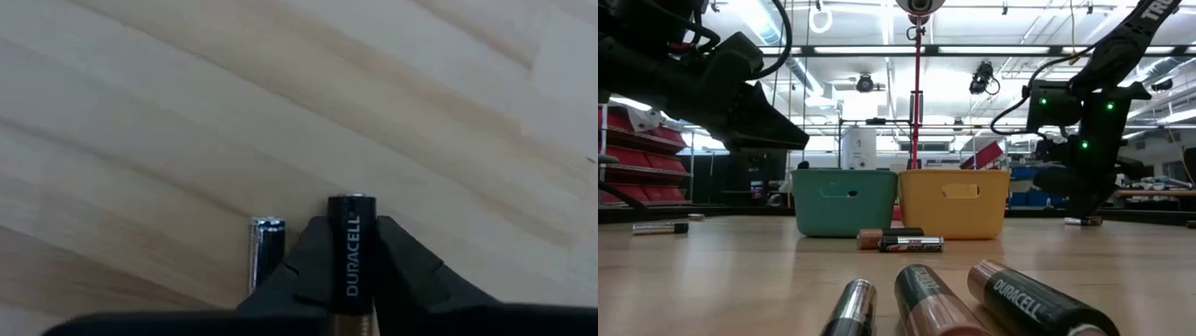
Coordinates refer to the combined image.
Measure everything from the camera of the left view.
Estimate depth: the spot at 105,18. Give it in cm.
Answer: 10.2 cm
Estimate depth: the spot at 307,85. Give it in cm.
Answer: 11.0 cm
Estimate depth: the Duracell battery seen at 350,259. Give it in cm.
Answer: 9.5 cm
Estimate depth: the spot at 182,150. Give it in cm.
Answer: 10.2 cm
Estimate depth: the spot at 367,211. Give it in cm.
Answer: 9.8 cm
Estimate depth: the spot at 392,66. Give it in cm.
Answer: 11.4 cm
